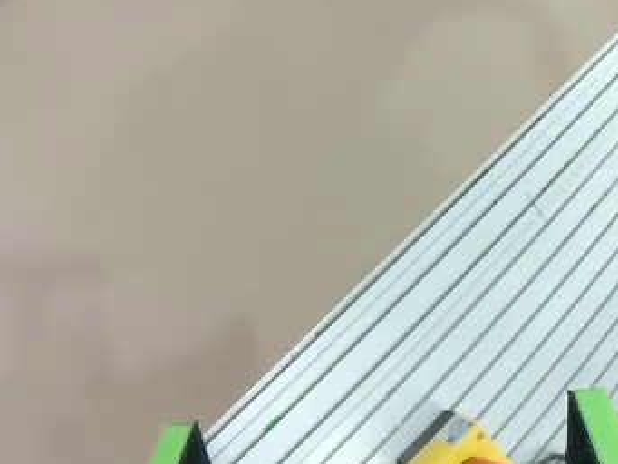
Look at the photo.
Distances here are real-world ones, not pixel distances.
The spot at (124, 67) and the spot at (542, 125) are four hundred fifty-five millimetres apart.
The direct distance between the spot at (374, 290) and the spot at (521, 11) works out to two hundred seventy-seven millimetres.
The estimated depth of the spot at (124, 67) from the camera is three hundred ninety-six millimetres.
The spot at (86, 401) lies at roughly three hundred eighty-one millimetres from the camera.
